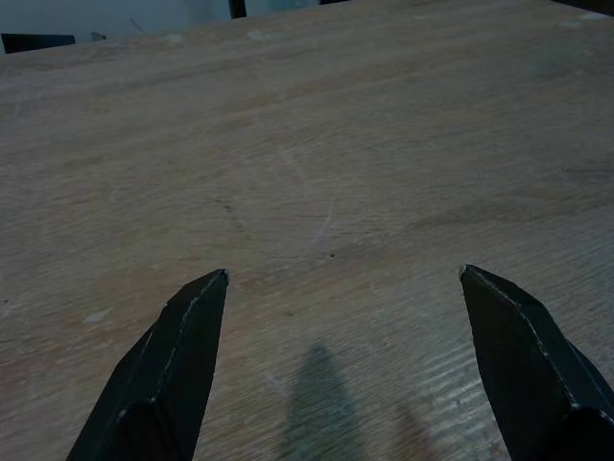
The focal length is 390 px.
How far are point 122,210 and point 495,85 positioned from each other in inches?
11.68

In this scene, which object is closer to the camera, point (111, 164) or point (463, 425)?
point (463, 425)

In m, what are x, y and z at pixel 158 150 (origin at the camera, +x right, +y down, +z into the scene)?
(-0.106, -0.053, 0.266)

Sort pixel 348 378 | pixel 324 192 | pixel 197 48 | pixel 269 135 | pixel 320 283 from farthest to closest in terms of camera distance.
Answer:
pixel 197 48 → pixel 269 135 → pixel 324 192 → pixel 320 283 → pixel 348 378

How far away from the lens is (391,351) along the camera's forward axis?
14.7cm

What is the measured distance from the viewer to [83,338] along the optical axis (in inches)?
6.20

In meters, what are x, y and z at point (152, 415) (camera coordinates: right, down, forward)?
(-0.026, 0.030, 0.062)

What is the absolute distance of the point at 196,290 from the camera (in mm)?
90

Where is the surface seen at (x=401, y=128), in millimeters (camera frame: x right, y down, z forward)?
(62, -71, 275)

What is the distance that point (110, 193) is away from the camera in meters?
0.231

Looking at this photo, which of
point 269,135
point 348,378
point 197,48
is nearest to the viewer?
point 348,378

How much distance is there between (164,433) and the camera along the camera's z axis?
0.065 metres

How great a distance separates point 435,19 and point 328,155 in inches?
12.48

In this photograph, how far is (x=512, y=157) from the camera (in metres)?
0.242

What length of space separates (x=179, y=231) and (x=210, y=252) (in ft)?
0.081

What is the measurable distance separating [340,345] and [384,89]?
0.786 ft

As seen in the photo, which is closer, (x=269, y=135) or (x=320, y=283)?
(x=320, y=283)

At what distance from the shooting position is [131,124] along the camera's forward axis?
0.297 m

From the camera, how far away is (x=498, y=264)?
0.176 metres

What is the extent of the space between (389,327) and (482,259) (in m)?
0.058

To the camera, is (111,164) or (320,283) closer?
(320,283)

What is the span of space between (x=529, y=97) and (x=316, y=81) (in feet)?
0.564

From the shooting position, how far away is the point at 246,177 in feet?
0.782
